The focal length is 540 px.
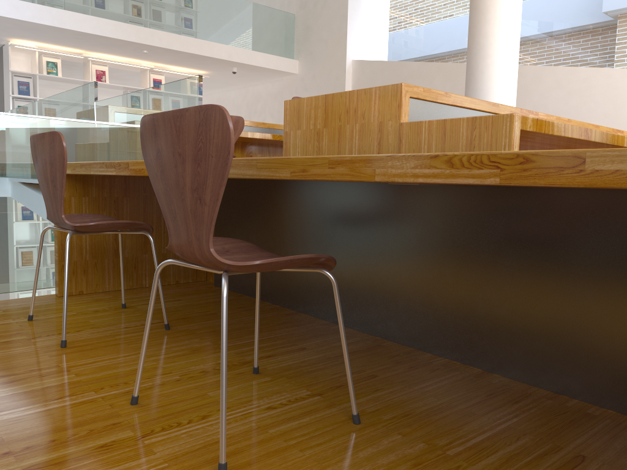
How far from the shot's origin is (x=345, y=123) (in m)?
2.39

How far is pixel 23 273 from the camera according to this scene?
94.6 inches

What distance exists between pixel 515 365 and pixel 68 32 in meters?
7.04

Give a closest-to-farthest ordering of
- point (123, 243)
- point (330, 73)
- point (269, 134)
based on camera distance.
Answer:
point (123, 243) < point (269, 134) < point (330, 73)

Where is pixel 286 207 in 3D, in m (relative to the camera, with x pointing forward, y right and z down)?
(2.34, -0.11, -0.12)

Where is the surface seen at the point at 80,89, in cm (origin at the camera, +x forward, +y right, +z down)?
(437, -188, -117)

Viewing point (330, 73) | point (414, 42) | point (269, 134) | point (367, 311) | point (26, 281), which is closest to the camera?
point (367, 311)

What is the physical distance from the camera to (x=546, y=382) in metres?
1.50

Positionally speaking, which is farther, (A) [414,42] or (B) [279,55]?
(B) [279,55]

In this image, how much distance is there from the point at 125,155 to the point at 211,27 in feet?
19.8

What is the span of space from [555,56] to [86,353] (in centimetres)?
614

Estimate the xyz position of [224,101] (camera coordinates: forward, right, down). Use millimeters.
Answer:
(11037, -1811, -2707)

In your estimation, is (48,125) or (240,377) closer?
(240,377)

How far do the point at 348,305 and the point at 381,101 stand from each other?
838 mm

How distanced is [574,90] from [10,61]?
23.3ft

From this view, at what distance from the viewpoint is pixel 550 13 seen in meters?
6.19

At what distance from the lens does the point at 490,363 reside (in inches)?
64.1

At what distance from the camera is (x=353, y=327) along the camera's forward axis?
2.06 metres

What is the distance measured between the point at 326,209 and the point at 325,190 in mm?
77

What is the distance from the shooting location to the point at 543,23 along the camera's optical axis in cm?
626

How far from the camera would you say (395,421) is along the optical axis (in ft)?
4.18

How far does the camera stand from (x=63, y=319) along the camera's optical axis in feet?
5.76

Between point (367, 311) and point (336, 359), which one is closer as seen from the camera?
point (336, 359)
